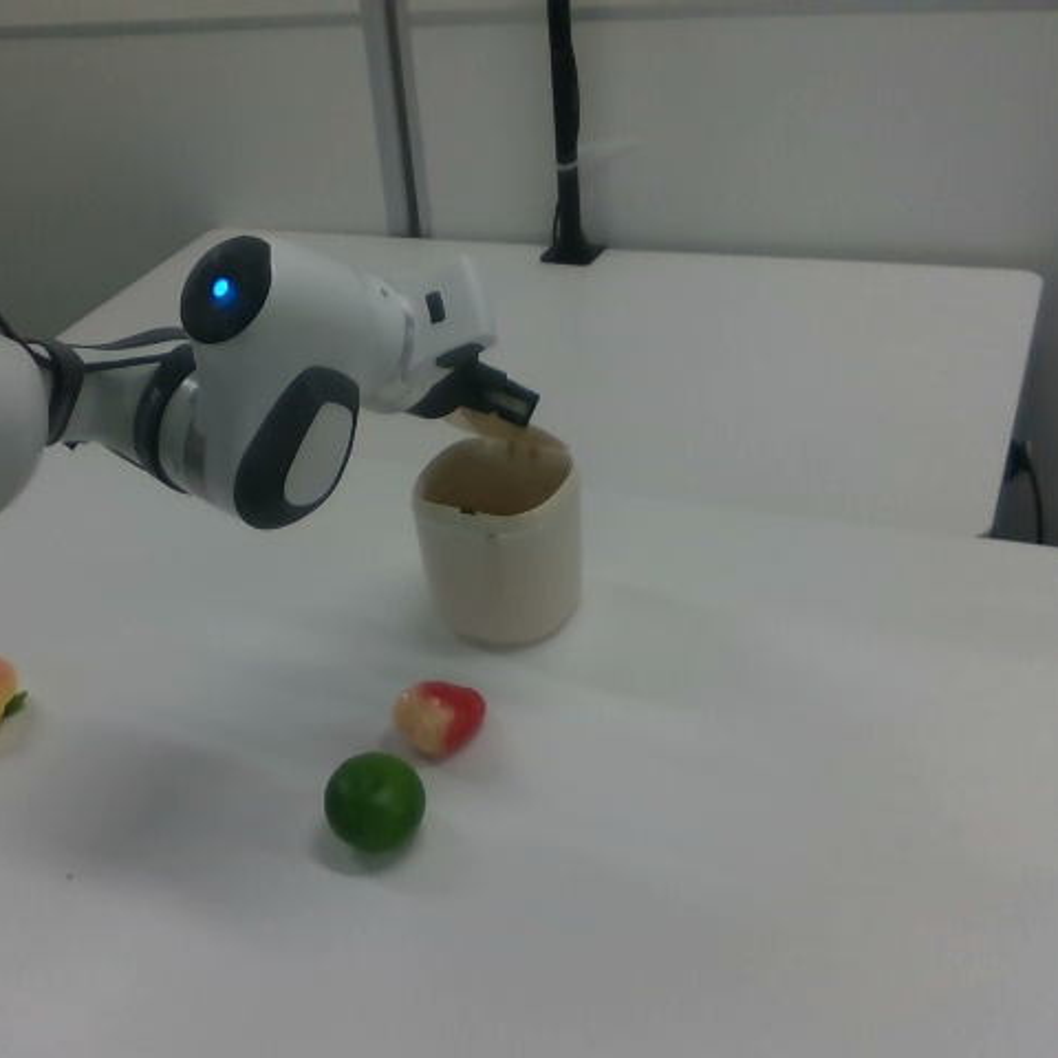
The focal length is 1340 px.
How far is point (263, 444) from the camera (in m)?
0.81
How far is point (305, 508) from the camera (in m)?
0.85
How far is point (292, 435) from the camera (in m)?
0.81
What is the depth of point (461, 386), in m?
0.95
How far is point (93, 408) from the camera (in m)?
0.85
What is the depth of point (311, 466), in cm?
83.5
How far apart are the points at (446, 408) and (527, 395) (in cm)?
6.4
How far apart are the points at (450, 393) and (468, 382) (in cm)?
1.7
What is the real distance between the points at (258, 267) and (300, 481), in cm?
13.5
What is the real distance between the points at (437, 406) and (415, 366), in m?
0.07
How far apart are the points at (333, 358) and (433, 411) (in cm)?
14.1
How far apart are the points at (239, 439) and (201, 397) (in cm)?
3.5
